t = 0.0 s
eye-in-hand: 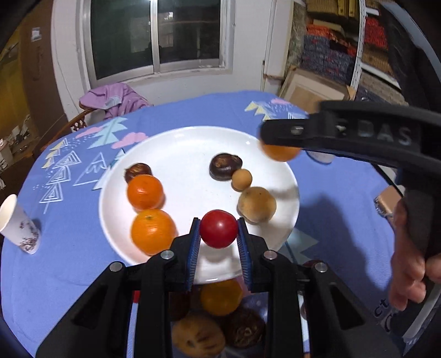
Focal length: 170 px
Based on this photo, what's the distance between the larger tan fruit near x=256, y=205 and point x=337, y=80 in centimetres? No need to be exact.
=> 136
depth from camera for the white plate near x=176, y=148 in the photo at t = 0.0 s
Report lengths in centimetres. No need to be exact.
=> 28
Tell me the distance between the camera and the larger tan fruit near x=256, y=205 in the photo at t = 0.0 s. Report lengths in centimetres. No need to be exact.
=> 18
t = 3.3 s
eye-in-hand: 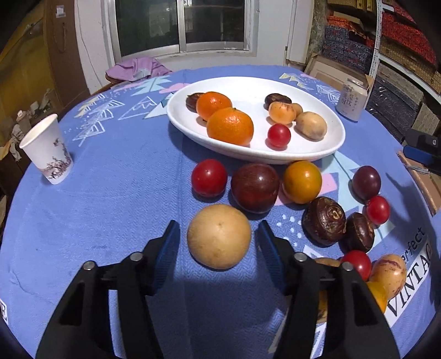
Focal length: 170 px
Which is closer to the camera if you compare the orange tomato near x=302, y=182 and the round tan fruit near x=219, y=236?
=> round tan fruit
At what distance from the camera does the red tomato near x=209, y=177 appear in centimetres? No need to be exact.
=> 13
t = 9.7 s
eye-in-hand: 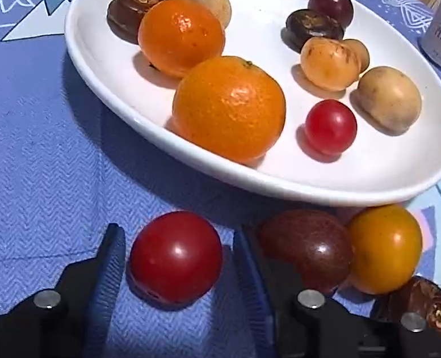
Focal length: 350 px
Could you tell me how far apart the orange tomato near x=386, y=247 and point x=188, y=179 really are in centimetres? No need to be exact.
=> 9
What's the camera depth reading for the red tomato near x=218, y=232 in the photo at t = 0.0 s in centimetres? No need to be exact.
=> 11
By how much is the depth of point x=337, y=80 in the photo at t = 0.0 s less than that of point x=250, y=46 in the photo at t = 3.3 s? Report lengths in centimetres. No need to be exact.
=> 19
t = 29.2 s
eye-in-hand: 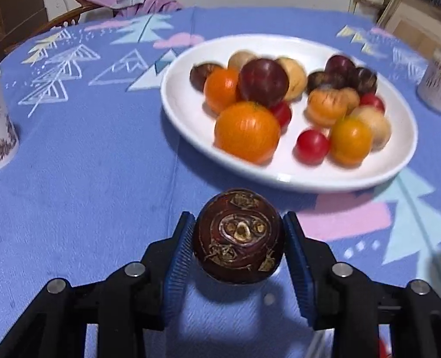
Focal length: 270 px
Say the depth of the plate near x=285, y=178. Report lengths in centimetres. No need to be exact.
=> 16
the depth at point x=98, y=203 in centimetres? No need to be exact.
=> 19
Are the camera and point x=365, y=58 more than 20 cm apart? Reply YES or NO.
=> YES
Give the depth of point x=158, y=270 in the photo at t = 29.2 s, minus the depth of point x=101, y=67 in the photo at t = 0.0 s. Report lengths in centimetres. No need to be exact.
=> -78
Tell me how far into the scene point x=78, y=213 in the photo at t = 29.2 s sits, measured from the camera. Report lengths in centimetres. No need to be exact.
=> 18
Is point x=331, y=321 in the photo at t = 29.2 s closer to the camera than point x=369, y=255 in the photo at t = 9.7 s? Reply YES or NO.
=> YES
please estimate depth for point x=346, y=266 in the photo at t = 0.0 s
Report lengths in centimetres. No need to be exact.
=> 15
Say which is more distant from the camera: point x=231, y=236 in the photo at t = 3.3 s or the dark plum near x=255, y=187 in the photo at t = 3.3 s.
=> dark plum near x=255, y=187 in the photo at t = 3.3 s
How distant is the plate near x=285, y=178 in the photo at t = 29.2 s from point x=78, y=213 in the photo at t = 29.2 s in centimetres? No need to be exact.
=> 15
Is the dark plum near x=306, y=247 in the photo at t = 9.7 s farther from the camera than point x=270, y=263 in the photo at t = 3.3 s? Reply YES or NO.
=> YES
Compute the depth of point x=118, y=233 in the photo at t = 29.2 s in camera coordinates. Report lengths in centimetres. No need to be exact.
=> 17
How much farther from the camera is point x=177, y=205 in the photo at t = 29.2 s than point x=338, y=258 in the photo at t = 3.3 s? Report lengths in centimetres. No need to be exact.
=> 8
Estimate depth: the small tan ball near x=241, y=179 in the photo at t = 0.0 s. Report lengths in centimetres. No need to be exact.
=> 21
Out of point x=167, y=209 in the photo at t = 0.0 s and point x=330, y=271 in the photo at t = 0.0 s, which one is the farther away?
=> point x=167, y=209 in the photo at t = 0.0 s
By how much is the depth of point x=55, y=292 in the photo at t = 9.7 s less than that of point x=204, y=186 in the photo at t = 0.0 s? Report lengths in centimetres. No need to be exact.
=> 15
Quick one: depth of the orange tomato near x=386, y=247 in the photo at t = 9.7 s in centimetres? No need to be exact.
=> 12
